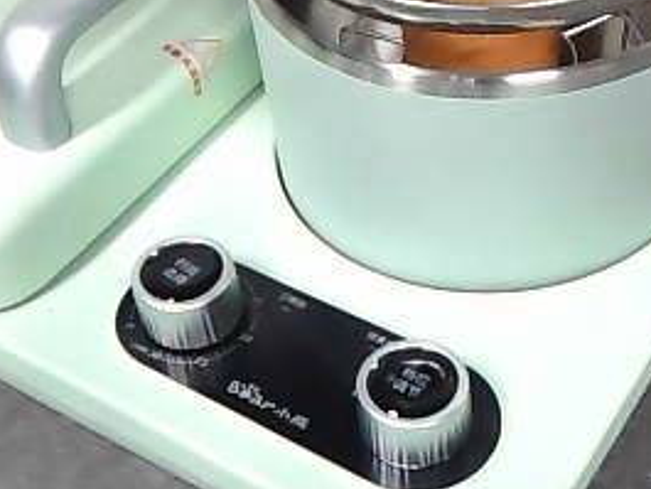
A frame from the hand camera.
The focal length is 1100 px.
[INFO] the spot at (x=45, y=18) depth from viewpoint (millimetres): 365
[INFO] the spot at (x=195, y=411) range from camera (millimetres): 336
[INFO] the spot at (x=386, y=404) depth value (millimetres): 310
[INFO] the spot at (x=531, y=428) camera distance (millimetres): 323
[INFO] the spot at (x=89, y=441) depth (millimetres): 400
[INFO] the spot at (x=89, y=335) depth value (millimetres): 361
